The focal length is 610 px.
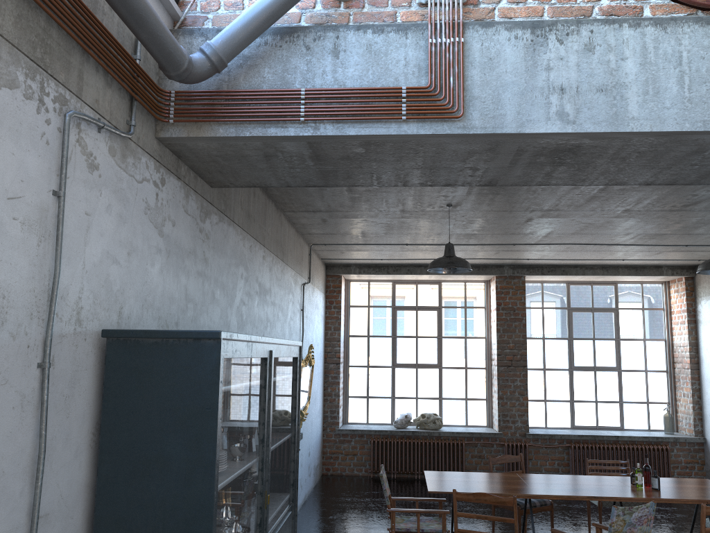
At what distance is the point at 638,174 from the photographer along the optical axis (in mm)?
4143

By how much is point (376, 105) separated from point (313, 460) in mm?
7967

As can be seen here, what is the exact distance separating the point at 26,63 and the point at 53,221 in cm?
61

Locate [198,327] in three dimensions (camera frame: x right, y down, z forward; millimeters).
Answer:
(-1107, 434, 4353)

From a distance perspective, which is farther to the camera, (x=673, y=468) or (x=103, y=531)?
(x=673, y=468)

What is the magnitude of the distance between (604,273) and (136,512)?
1033 centimetres

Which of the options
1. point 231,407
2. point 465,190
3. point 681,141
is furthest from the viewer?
point 465,190

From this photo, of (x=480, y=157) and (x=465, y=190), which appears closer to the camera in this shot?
(x=480, y=157)

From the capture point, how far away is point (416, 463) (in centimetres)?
1102

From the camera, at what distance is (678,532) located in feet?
25.8

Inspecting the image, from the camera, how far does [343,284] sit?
39.9 feet

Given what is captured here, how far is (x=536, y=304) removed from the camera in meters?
12.2

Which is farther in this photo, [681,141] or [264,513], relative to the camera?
[264,513]

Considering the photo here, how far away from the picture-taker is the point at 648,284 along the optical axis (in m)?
12.1

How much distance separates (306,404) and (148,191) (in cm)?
608

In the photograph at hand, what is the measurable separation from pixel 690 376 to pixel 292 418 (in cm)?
905

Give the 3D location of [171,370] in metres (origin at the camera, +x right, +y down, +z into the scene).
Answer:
(-0.84, 0.48, 2.82)

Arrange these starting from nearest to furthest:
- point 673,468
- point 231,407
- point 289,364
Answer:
point 231,407 < point 289,364 < point 673,468

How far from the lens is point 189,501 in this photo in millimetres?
2735

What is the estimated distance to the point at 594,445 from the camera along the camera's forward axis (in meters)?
10.9

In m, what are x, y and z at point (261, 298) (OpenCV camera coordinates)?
(-0.96, 0.33, 6.33)

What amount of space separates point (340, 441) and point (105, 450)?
8.96 metres

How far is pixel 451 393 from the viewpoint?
12.1 meters
